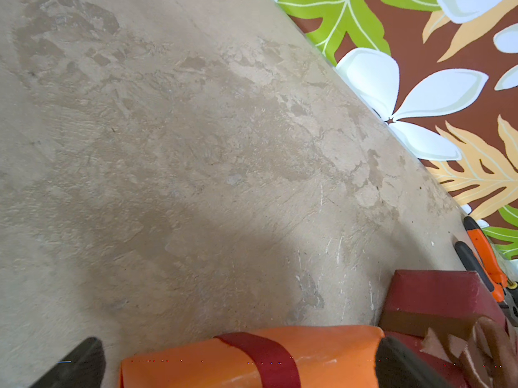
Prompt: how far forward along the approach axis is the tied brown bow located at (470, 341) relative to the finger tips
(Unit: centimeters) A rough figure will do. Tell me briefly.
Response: 7 centimetres forward.

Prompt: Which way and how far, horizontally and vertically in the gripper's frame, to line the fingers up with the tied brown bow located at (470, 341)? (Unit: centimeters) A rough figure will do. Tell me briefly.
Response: Go 15 centimetres to the right and 8 centimetres down.

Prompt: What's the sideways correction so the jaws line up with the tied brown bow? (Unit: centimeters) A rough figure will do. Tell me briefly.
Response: Estimate: 15 centimetres to the right.

